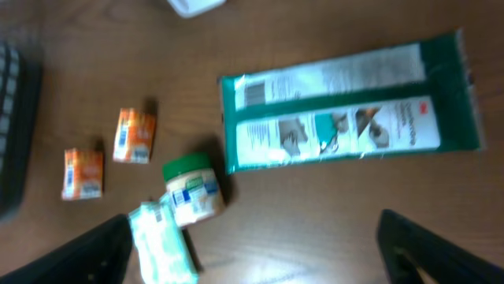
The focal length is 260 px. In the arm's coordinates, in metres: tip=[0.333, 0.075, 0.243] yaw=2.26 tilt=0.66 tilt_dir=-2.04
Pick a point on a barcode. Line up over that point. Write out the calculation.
Barcode: at (254, 91)
Spot straight below the gripper: (308, 199)
Offset right in the image ≈ -0.067 m
Offset up in the image ≈ 0.148 m
Image right, in the arm's axes = (cos(yaw), sin(yaw)) = (cos(2.26), sin(2.26)) = (-0.636, 0.772)
Image up, in the arm's axes = (-sin(yaw), cos(yaw)) = (-0.772, -0.636)
Move = offset right × image right + offset up × image up = -0.067 × (-0.636, 0.772) + 0.148 × (-0.772, -0.636) = (-0.072, -0.146) m
Goal = tip + move = (0.333, 0.075) + (-0.072, -0.146) = (0.261, -0.071) m
Distance to move = √((-0.072)² + (-0.146)²) = 0.163 m
Lined up already (within 0.02 m)? 0.163 ≥ 0.02, so no
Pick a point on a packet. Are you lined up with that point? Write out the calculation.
Packet: at (137, 122)
Spot straight below the gripper: (308, 199)
Offset right in the image ≈ -0.242 m
Offset up in the image ≈ 0.109 m
Image right, in the arm's axes = (cos(yaw), sin(yaw)) = (cos(2.26), sin(2.26)) = (-0.636, 0.772)
Image up, in the arm's axes = (-sin(yaw), cos(yaw)) = (-0.772, -0.636)
Move = offset right × image right + offset up × image up = -0.242 × (-0.636, 0.772) + 0.109 × (-0.772, -0.636) = (0.070, -0.256) m
Goal = tip + move = (0.333, 0.075) + (0.070, -0.256) = (0.403, -0.181) m
Distance to move = √(0.070² + (-0.256)²) = 0.265 m
Lined up (within 0.02 m)? 0.265 ≥ 0.02, so no
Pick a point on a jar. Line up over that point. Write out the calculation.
Jar: at (193, 189)
Spot straight below the gripper: (308, 199)
Offset right in the image ≈ -0.133 m
Offset up in the image ≈ 0.012 m
Image right, in the arm's axes = (cos(yaw), sin(yaw)) = (cos(2.26), sin(2.26)) = (-0.636, 0.772)
Image up, in the arm's axes = (-sin(yaw), cos(yaw)) = (-0.772, -0.636)
Move = offset right × image right + offset up × image up = -0.133 × (-0.636, 0.772) + 0.012 × (-0.772, -0.636) = (0.075, -0.110) m
Goal = tip + move = (0.333, 0.075) + (0.075, -0.110) = (0.408, -0.035) m
Distance to move = √(0.075² + (-0.110)²) = 0.133 m
Lined up already (within 0.02 m)? 0.133 ≥ 0.02, so no
